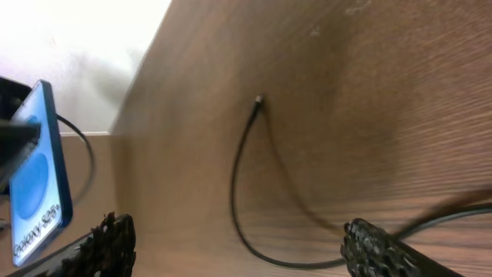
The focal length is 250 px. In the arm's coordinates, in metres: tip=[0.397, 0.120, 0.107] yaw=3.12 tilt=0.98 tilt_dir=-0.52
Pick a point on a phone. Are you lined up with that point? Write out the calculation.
Phone: pixel (41, 208)
Where the gripper would land if it went straight down: (383, 188)
Error right in the picture: about -0.168 m
Error up in the picture: about -0.023 m
Picture right, in the arm's axes = (cos(yaw), sin(yaw)) = (cos(3.12), sin(3.12)) = (-1.000, 0.022)
Picture up, in the arm's axes = (-sin(yaw), cos(yaw)) = (-0.022, -1.000)
Move = error right * picture right + error up * picture up = -0.168 * (-1.000, 0.022) + (-0.023) * (-0.022, -1.000) = (0.169, 0.019) m
Goal = tip + move = (0.397, 0.120) + (0.169, 0.019) = (0.566, 0.139) m
Distance to move = sqrt(0.169^2 + 0.019^2) = 0.170 m
Lined up (within 0.02 m)? 0.170 >= 0.02, so no
